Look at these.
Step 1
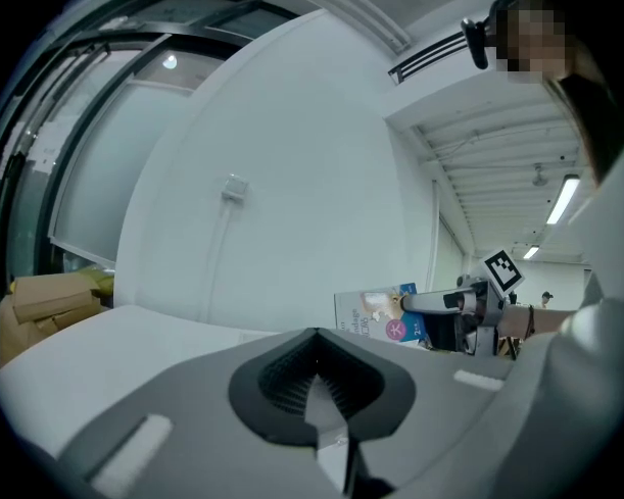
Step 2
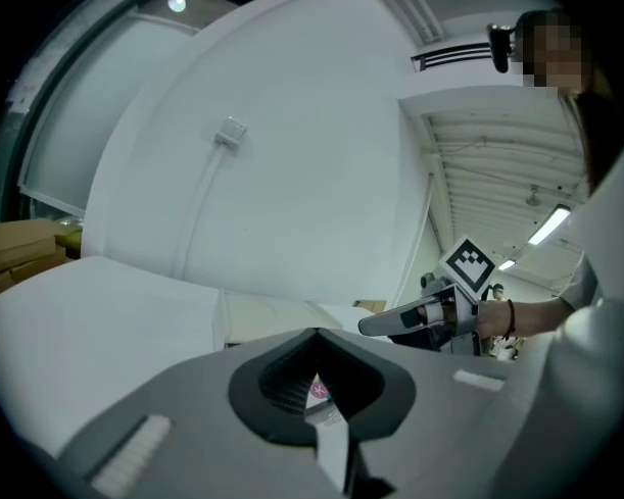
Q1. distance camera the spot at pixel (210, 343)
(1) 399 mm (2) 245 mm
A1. (2)

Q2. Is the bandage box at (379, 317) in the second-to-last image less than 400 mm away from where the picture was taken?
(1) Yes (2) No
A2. (1)

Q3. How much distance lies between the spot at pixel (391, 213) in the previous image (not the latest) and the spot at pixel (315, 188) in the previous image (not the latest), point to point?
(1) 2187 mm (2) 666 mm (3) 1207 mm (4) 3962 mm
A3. (2)

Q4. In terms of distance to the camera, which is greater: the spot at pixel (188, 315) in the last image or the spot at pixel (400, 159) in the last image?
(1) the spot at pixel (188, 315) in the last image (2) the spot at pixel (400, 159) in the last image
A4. (2)

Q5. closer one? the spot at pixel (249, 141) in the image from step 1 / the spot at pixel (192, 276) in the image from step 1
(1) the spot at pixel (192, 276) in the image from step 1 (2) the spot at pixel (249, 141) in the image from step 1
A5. (1)

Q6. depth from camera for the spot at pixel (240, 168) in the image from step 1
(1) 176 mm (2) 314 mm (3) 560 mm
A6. (3)

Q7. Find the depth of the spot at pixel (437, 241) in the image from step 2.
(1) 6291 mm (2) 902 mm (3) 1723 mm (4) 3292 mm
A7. (4)

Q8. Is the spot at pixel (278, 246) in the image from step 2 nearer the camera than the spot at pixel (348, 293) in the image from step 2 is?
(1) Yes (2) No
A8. (1)

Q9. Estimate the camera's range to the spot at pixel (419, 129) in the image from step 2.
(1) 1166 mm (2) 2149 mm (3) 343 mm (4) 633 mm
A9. (1)

